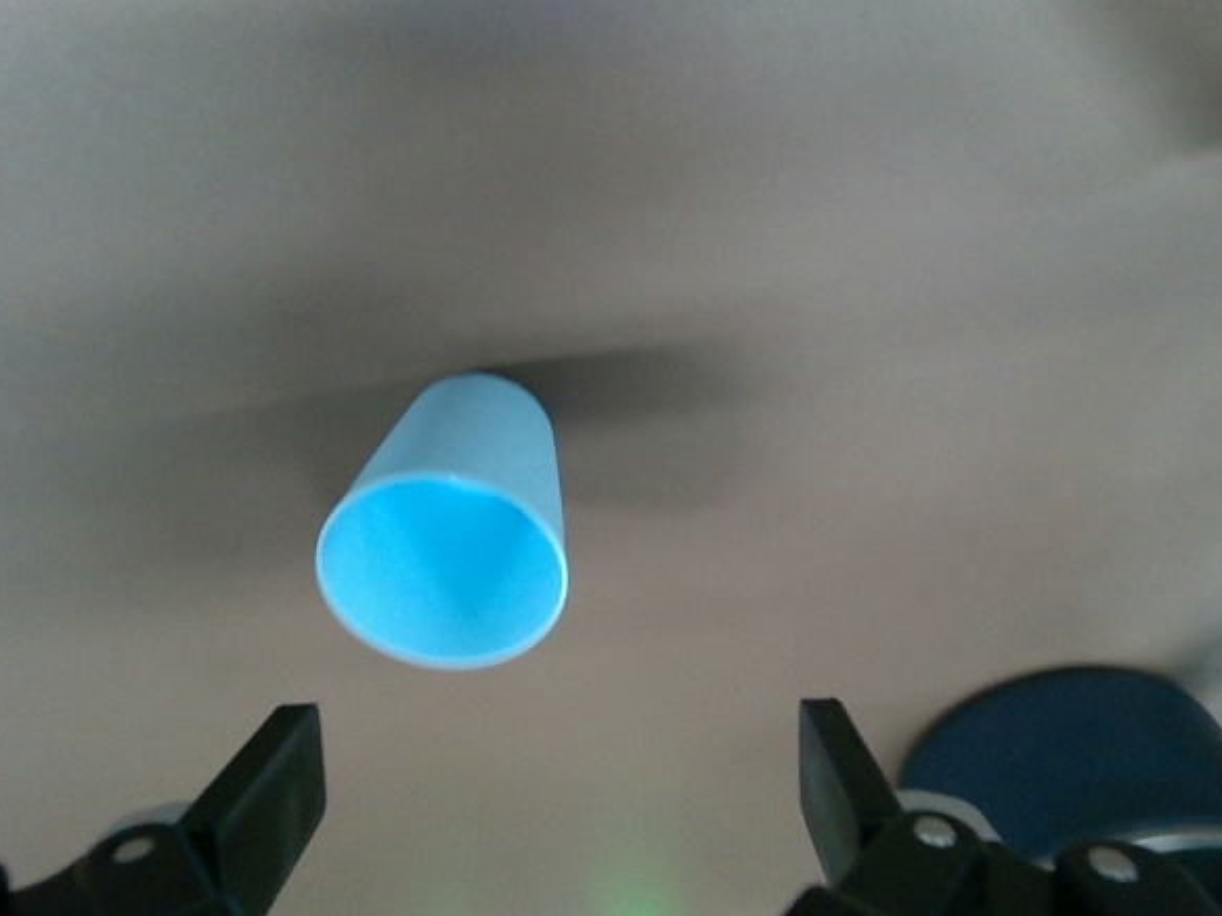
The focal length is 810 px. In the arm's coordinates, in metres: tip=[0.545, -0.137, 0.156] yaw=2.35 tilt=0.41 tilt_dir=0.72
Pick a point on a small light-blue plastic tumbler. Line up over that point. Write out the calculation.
Small light-blue plastic tumbler: at (441, 548)
Where the gripper would land: (594, 356)
Error right in the picture ~ -0.060 m
Error up in the picture ~ -0.066 m
Picture right, in the arm's axes = (cos(yaw), sin(yaw)) = (cos(2.35), sin(2.35)) = (-0.703, 0.711)
Picture up, in the arm's axes = (-sin(yaw), cos(yaw)) = (-0.711, -0.703)
Move = error right * picture right + error up * picture up = -0.060 * (-0.703, 0.711) + (-0.066) * (-0.711, -0.703) = (0.089, 0.004) m
Target = tip + move = (0.545, -0.137) + (0.089, 0.004) = (0.634, -0.133) m
Distance to move = sqrt(0.089**2 + 0.004**2) = 0.089 m
Lined up already (within 0.02 m)? 0.089 >= 0.02, so no
